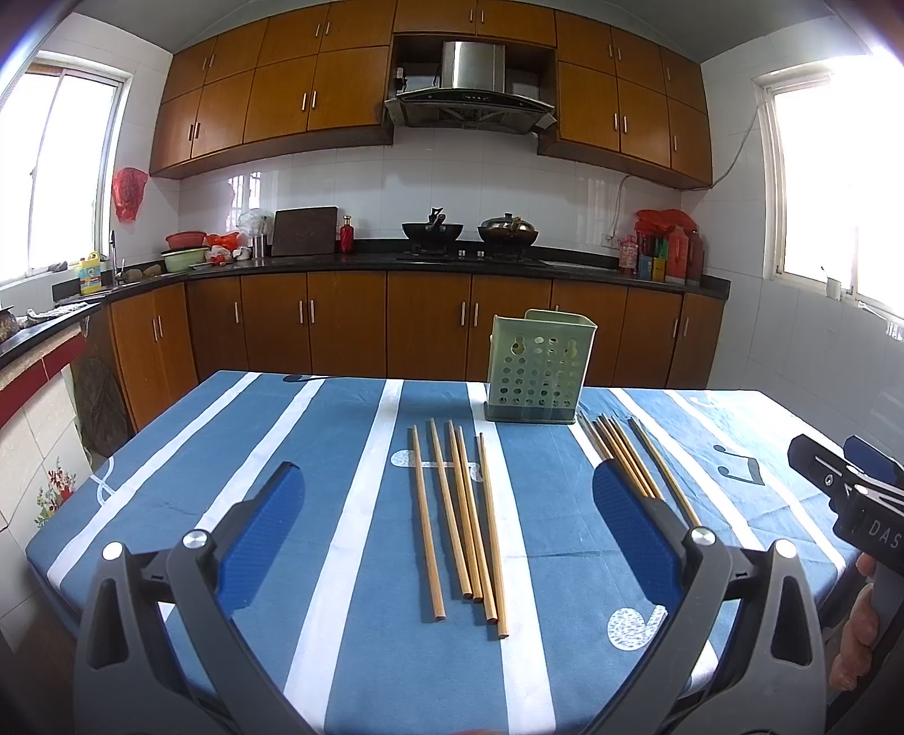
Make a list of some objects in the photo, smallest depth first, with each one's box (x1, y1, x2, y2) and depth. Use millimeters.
- wooden chopstick: [457, 426, 498, 623], 204 mm
- wooden chopstick: [479, 433, 508, 638], 218 mm
- wooden chopstick: [411, 426, 446, 620], 236 mm
- wooden chopstick: [629, 417, 702, 528], 271 mm
- green plastic utensil holder: [485, 309, 597, 423], 432 mm
- stainless steel range hood: [385, 41, 555, 135], 1294 mm
- black wok: [478, 227, 538, 248], 1664 mm
- red plastic bag: [207, 231, 240, 252], 1788 mm
- dark cutting board: [272, 207, 338, 257], 1844 mm
- red bottle: [339, 215, 354, 254], 1869 mm

